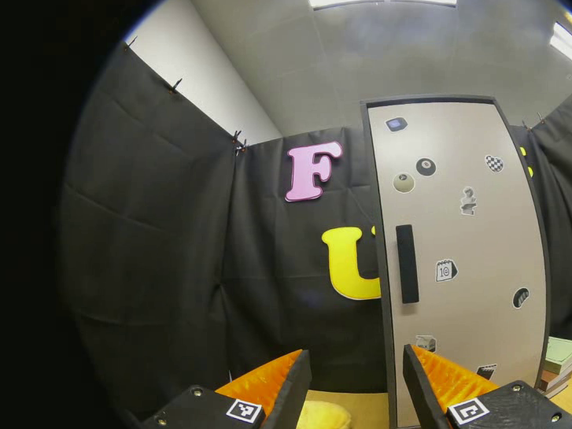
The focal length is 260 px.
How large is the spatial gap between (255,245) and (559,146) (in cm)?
170.5

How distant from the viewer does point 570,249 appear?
1.784ft

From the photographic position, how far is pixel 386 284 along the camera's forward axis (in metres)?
0.427

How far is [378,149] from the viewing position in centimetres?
51.4

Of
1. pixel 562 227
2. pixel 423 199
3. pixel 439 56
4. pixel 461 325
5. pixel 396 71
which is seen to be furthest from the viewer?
pixel 396 71

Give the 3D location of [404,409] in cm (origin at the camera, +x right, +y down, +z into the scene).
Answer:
(21.7, 49.2, 34.0)

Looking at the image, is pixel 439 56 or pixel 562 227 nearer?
pixel 562 227

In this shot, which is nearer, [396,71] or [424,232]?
[424,232]

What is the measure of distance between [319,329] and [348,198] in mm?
643

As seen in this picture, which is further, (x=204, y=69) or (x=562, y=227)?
(x=204, y=69)

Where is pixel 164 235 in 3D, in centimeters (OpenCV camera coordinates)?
(-55.8, 9.5, 102.7)

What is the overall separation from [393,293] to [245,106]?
9.719 ft

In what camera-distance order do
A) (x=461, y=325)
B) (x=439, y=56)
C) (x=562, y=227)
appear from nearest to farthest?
(x=461, y=325) → (x=562, y=227) → (x=439, y=56)

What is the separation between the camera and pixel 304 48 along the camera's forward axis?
220.5 cm

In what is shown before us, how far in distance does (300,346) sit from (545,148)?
164.7 cm

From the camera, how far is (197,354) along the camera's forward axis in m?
0.894

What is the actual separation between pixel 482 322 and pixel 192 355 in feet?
3.534

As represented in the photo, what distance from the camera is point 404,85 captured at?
7.664 ft

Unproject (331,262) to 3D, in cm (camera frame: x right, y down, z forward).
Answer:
(17.6, 21.6, 96.0)

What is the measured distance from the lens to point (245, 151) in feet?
5.124

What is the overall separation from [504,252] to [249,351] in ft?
3.486

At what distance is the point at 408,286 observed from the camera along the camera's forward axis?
0.401 meters

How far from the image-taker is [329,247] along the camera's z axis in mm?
994
